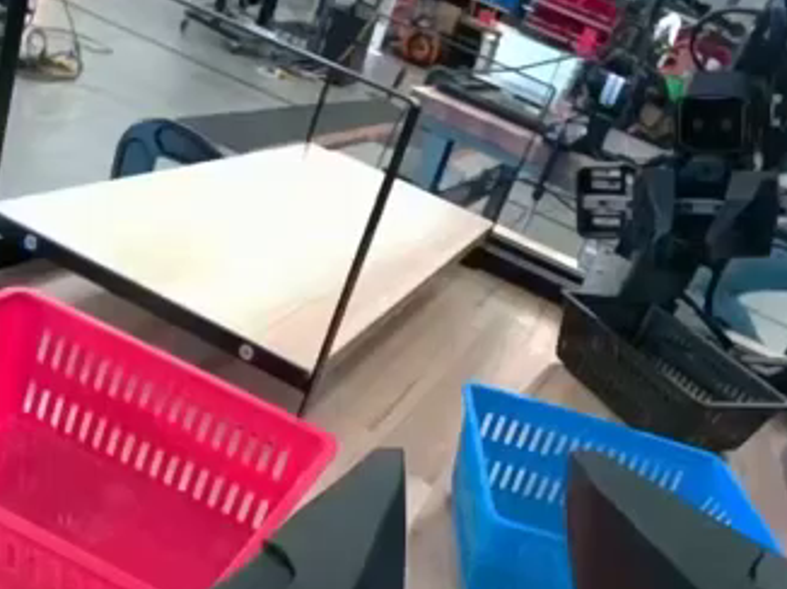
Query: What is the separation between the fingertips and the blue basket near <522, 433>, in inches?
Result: 12 in
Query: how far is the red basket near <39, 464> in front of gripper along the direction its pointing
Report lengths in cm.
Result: 19 cm
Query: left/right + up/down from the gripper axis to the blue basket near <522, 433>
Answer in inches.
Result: right by 2 in, then down by 5 in
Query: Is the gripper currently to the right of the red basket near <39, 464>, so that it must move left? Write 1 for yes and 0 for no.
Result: 1
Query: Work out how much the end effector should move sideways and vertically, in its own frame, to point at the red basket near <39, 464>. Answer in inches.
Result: left by 7 in, then down by 4 in
